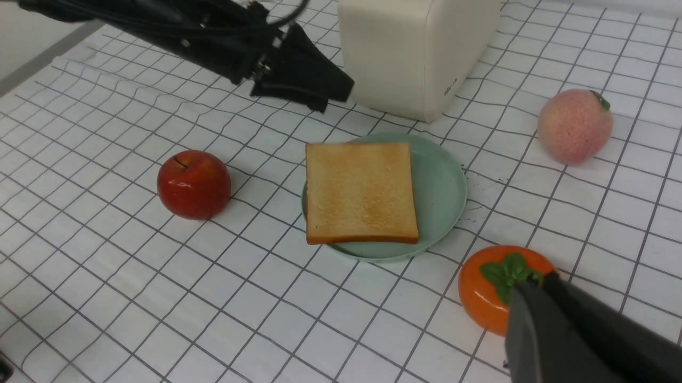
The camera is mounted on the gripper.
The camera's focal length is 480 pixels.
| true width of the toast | 4.6 inches |
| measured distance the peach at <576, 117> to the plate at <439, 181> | 6.1 inches |
